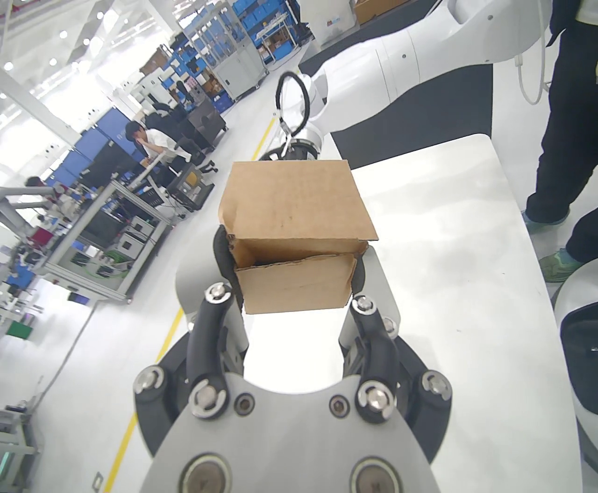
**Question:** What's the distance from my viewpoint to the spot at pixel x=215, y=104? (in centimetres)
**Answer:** About 590.9 centimetres.

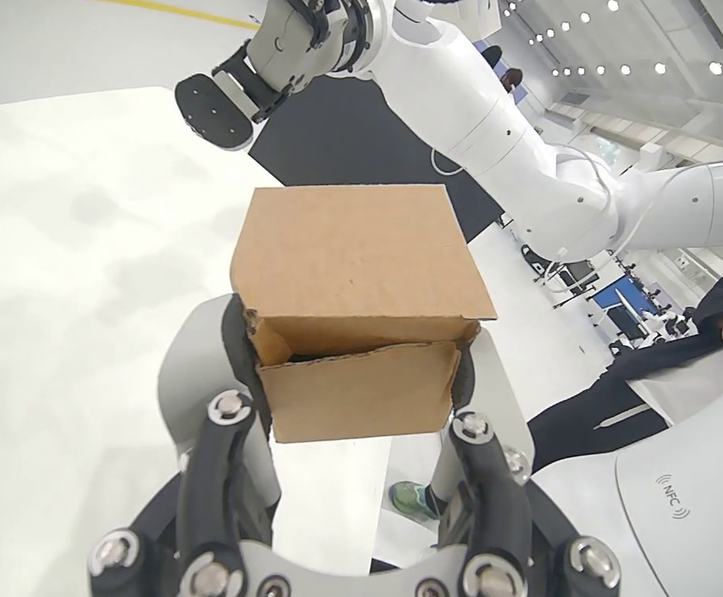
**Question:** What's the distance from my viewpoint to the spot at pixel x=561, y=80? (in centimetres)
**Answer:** About 741.3 centimetres.

